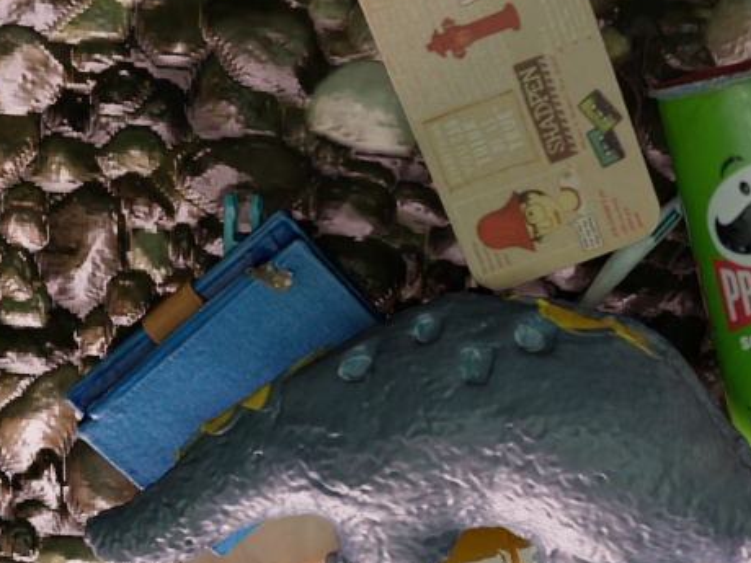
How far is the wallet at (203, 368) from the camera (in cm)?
66.7
